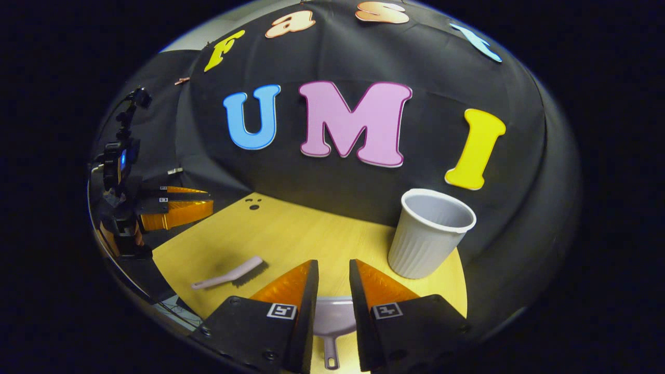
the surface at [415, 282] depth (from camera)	36.5 cm.
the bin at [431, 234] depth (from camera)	29.9 cm.
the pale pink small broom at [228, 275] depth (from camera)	31.4 cm.
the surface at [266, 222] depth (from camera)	62.2 cm.
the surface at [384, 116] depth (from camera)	41.7 cm.
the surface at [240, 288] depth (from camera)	31.5 cm.
